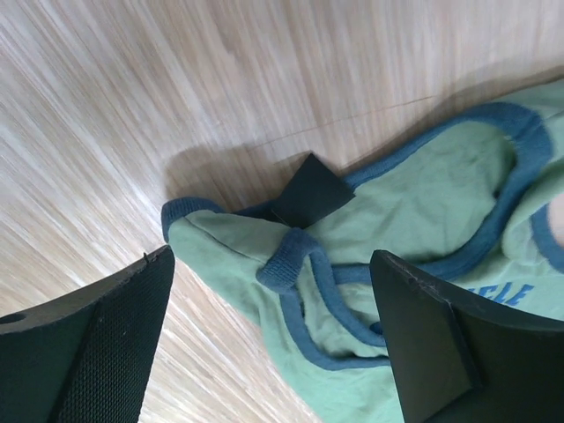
[INFO] farther target (the surface at (17, 153), the surface at (376, 147)): surface at (376, 147)
[INFO] depth to the surface at (77, 327) (centimeters): 7
[INFO] camera range to the surface at (215, 242) (centimeters): 17
[INFO] the surface at (115, 391) observed depth (centimeters): 9
[INFO] distance from camera to the surface at (226, 51) (centimeters): 15
